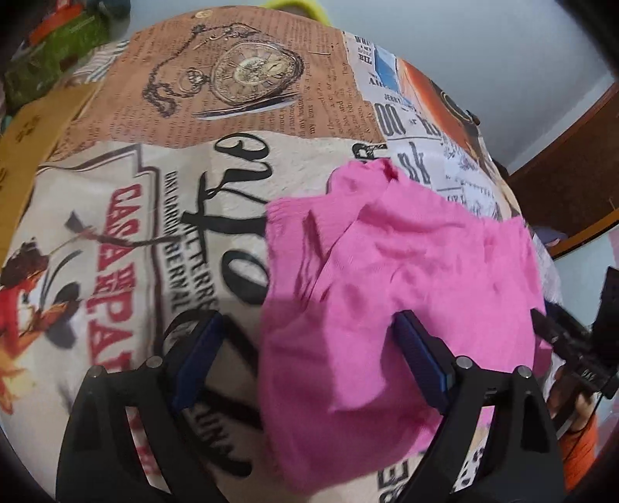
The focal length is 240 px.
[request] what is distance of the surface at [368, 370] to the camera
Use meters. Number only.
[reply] 0.101
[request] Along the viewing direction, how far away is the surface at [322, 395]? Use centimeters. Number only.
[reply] 9.3
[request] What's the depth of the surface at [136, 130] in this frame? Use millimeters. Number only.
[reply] 193
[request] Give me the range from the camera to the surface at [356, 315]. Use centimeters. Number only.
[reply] 11.2
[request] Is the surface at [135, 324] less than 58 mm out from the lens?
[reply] no
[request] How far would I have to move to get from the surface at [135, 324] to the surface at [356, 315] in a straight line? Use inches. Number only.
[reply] 5.0
